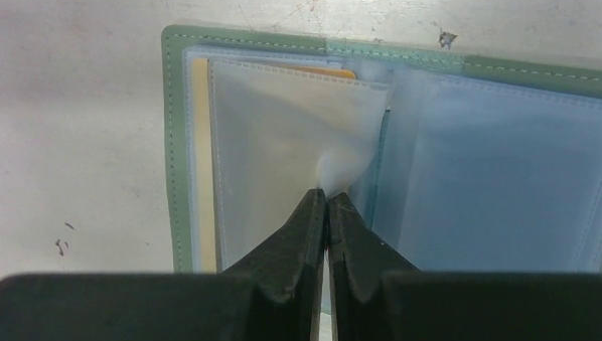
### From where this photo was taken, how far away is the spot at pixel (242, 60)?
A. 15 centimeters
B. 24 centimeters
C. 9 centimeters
A

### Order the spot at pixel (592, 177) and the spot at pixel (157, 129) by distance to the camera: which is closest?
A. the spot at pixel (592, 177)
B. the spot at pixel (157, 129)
A

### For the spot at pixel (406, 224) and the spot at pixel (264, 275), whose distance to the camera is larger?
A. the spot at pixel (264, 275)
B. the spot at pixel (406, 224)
B

